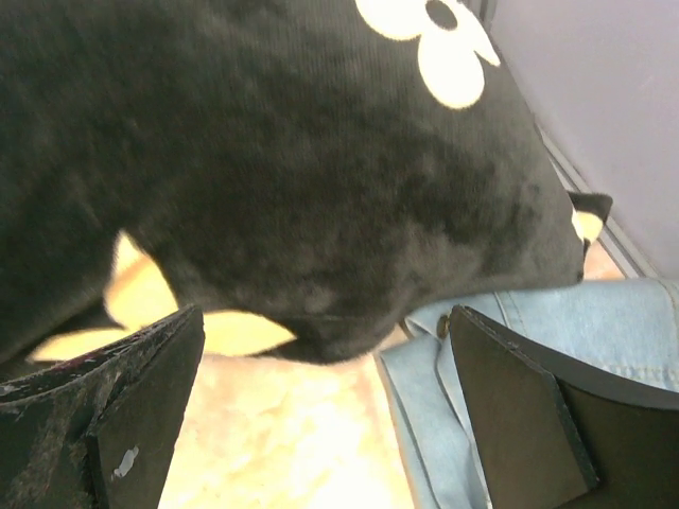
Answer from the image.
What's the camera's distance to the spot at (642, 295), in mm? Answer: 288 mm
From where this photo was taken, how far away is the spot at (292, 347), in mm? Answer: 268 mm
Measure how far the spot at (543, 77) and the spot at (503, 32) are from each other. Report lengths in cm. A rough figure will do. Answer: 9 cm
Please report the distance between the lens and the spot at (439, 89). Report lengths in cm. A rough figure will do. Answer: 22 cm
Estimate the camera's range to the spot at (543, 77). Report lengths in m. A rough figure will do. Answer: 0.45 m
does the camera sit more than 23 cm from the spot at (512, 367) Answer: no
